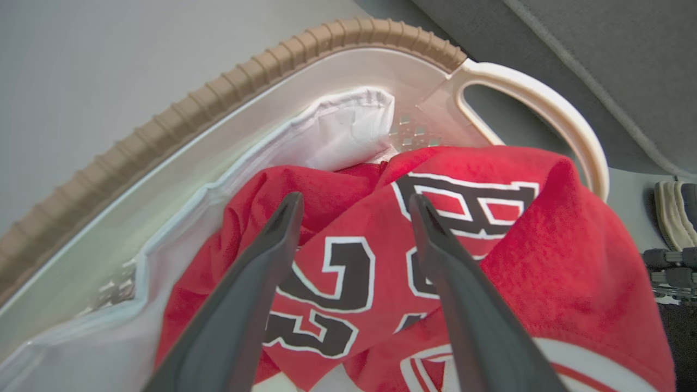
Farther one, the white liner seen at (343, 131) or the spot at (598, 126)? spot at (598, 126)
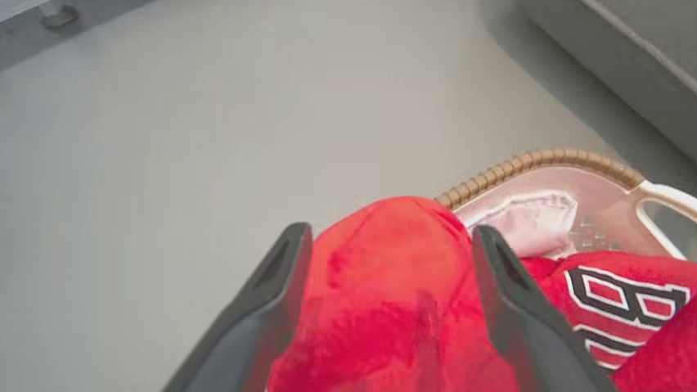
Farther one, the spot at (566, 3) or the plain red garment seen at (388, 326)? spot at (566, 3)
